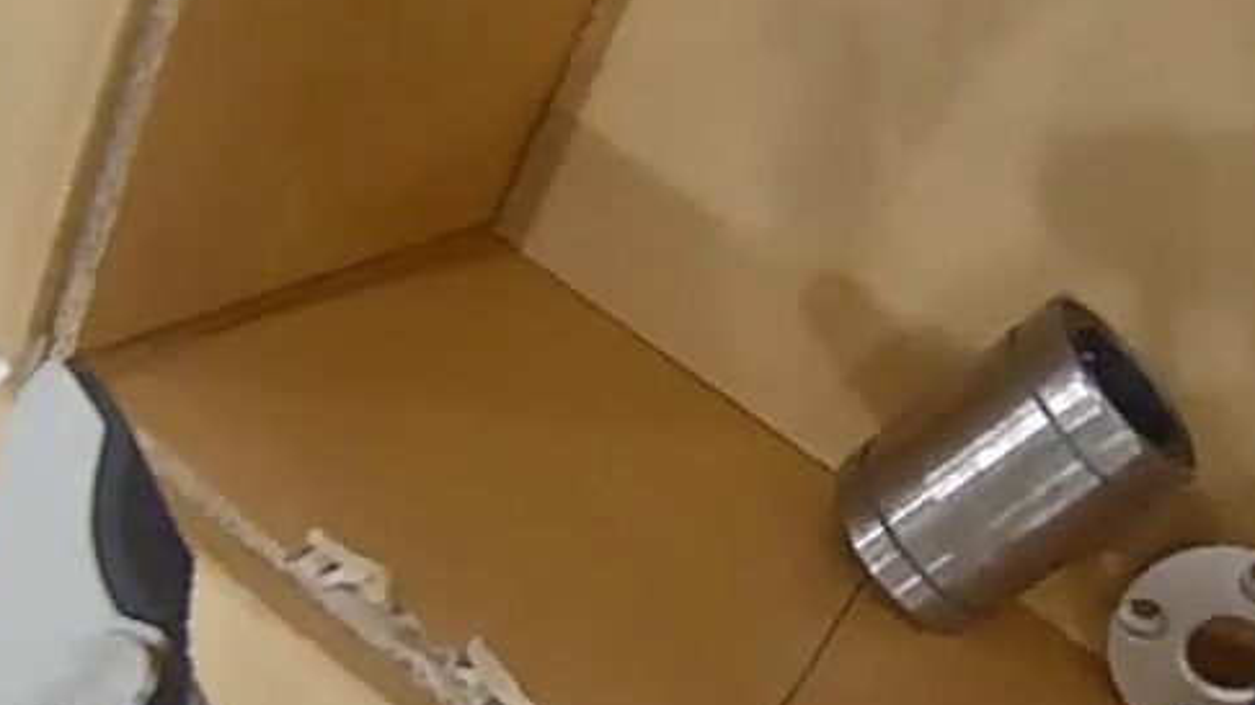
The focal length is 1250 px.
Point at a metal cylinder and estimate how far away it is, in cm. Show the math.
Pixel: (1057, 440)
Edge pixels: (873, 582), (1146, 369)
Size in pixels = √((1146 − 873)² + (582 − 369)²) = 346 px
Physical size ≈ 8.1 cm
Depth = focal length × physical size / size in pixels = 1250 × 8.1 / 346 = 29.3 cm
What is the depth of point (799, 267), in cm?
32.9
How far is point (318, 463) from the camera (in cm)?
23.9
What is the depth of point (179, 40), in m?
0.207
